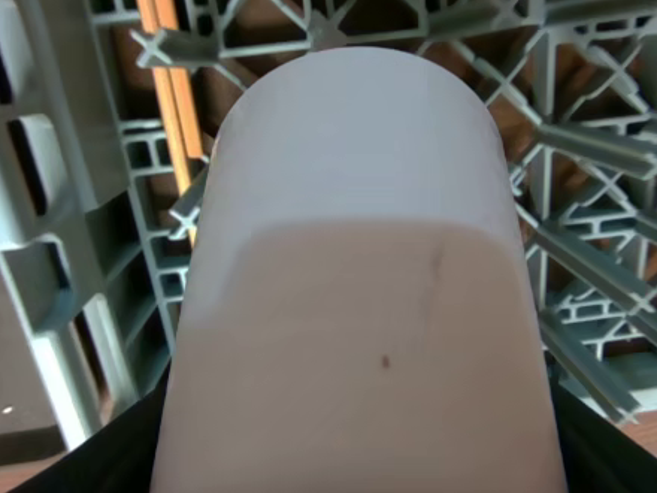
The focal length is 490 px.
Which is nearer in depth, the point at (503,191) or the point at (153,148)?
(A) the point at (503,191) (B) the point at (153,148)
A
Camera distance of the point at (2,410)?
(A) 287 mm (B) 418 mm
A
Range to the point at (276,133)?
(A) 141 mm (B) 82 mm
B
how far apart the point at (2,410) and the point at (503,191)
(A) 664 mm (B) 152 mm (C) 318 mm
C
